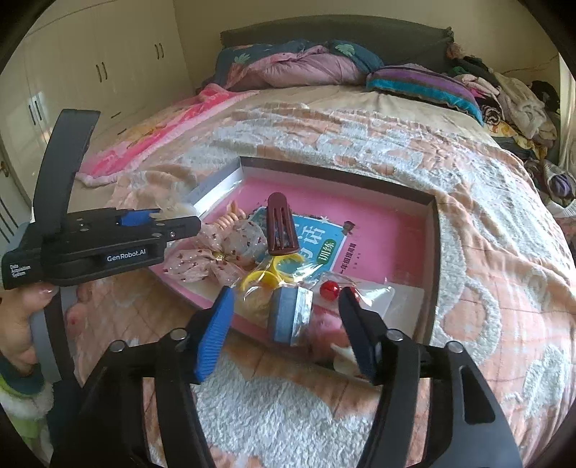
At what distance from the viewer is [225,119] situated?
63.6 cm

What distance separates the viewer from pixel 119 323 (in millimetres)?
191

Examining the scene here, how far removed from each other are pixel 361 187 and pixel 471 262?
6.81 inches

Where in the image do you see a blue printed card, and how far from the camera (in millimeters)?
(317, 245), 235 millimeters

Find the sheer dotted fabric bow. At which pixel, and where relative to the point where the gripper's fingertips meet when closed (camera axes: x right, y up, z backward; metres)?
(216, 256), offset (-0.072, 0.016, -0.086)

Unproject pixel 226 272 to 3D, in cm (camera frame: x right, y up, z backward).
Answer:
(-5.6, -3.4, -19.9)

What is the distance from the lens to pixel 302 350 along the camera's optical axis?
0.454ft

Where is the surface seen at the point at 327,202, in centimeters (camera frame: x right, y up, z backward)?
(5.4, 4.5, -28.7)

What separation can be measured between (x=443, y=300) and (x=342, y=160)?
0.891 ft

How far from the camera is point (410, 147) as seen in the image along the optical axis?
0.405 m

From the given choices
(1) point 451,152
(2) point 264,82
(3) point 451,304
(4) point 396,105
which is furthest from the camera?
(2) point 264,82

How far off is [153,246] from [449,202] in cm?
36.0

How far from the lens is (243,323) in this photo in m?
0.166

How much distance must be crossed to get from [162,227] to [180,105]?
142.1cm

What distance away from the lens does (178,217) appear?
18.8cm

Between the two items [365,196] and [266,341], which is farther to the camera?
[365,196]

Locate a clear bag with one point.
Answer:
(329, 288)

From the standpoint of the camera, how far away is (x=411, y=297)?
162mm

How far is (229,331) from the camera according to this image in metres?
0.182

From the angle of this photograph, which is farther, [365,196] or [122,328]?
[365,196]
